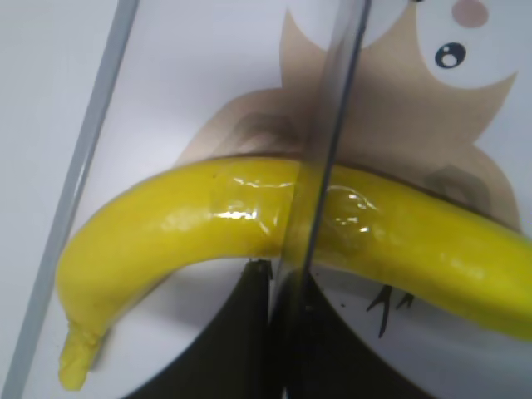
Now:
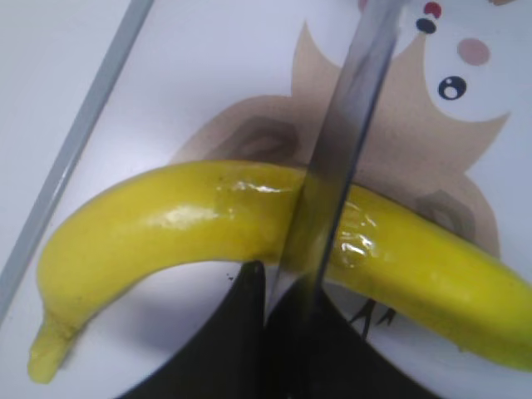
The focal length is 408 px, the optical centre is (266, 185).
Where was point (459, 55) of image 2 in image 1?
[454, 19]
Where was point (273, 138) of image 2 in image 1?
[271, 131]
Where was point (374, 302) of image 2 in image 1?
[390, 287]
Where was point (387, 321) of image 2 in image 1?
[407, 303]
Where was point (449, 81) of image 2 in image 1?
[446, 49]
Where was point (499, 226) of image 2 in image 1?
[517, 195]
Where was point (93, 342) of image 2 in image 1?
[119, 347]
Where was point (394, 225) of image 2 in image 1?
[396, 206]
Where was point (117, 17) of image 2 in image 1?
[106, 30]
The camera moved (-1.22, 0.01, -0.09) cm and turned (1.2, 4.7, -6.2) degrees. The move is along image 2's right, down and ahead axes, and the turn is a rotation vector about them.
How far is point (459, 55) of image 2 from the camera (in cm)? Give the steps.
Match in image 1: (454, 19)
Lens distortion: small
Corrected for the turn = (454, 19) rotated by (-1.2, -4.7, 6.2) degrees = (429, 53)
Shift in x = 429 - 459 = -30 px
Pixels from centre = 429 - 266 = 163 px
Depth = (focal length * move right - pixels from centre * move ahead) / shift = (408 * (-1.22) - 163 * (-0.09)) / (-30) = (-497.76 - (-14.67)) / (-30) = -483.09 / (-30) = 16.1 cm
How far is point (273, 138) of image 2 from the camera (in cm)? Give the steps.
Match in image 1: (271, 131)
Lens distortion: small
Corrected for the turn = (271, 131) rotated by (-1.2, -4.7, 6.2) degrees = (243, 139)
Shift in x = 243 - 273 = -30 px
Pixels from centre = 243 - 266 = -23 px
Depth = (focal length * move right - pixels from centre * move ahead) / shift = (408 * (-1.22) - (-23) * (-0.09)) / (-30) = (-497.76 - 2.07) / (-30) = -499.83 / (-30) = 16.7 cm
